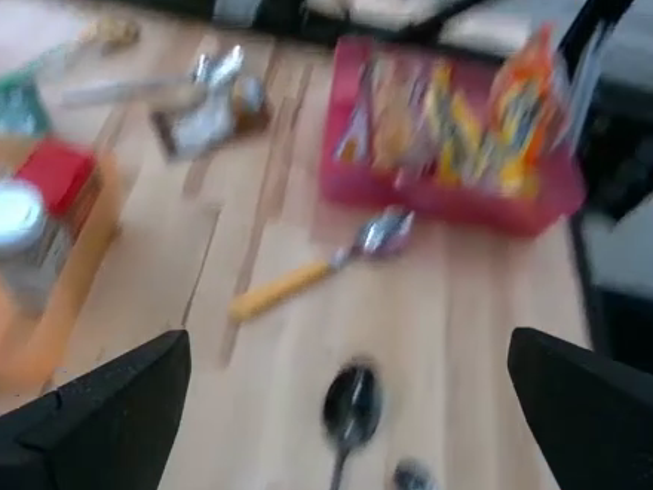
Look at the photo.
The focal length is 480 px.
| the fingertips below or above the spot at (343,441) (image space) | above |
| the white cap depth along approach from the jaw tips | 19.5 cm |
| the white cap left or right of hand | left |
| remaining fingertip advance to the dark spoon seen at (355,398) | 20.8 cm |
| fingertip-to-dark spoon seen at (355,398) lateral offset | right: 2.4 cm |
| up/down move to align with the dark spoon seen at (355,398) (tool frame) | down: 16.2 cm |
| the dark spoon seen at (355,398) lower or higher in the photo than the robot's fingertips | lower |
